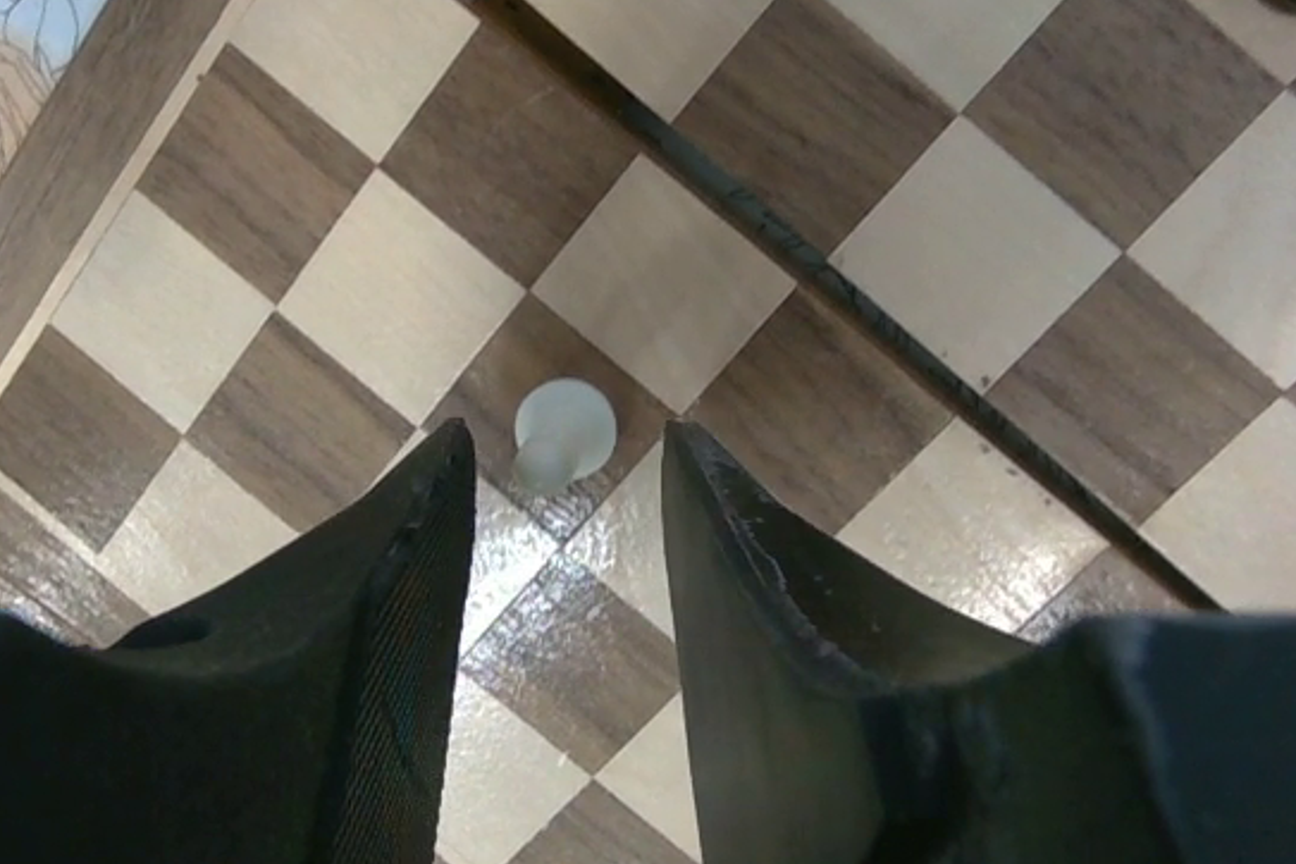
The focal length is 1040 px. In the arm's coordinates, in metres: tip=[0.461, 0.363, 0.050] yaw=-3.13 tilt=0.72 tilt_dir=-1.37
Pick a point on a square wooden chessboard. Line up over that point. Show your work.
Square wooden chessboard: pixel (323, 232)
Spot straight below the gripper: (580, 424)
Offset right in the picture ≈ -0.043 m
Offset up in the picture ≈ 0.028 m
Picture right, in the arm's axes = (cos(yaw), sin(yaw)) = (cos(-3.13), sin(-3.13)) = (-1.000, -0.012)
Picture up, in the arm's axes = (-sin(yaw), cos(yaw)) = (0.012, -1.000)
Move = offset right × picture right + offset up × picture up = -0.043 × (-1.000, -0.012) + 0.028 × (0.012, -1.000) = (0.043, -0.027) m
Goal = tip + move = (0.461, 0.363) + (0.043, -0.027) = (0.504, 0.336) m
Distance to move = √(0.043² + (-0.027)²) = 0.051 m
Already lined up (within 0.02 m)? 0.051 ≥ 0.02, so no
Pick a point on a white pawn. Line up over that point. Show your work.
White pawn: pixel (562, 411)
Spot straight below the gripper: (580, 424)
Offset right in the picture ≈ -0.003 m
Offset up in the picture ≈ 0.002 m
Picture right, in the arm's axes = (cos(yaw), sin(yaw)) = (cos(-3.13), sin(-3.13)) = (-1.000, -0.012)
Picture up, in the arm's axes = (-sin(yaw), cos(yaw)) = (0.012, -1.000)
Move = offset right × picture right + offset up × picture up = -0.003 × (-1.000, -0.012) + 0.002 × (0.012, -1.000) = (0.003, -0.002) m
Goal = tip + move = (0.461, 0.363) + (0.003, -0.002) = (0.464, 0.361) m
Distance to move = √(0.003² + (-0.002)²) = 0.004 m
Already lined up (within 0.02 m)? 0.004 < 0.02, so yes
